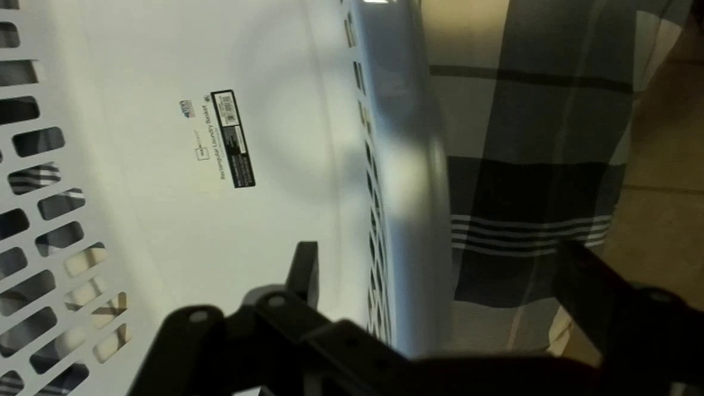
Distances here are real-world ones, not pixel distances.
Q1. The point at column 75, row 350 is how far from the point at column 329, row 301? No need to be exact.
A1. ~258 millimetres

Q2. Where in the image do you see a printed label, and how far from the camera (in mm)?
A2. column 232, row 140, 441 millimetres

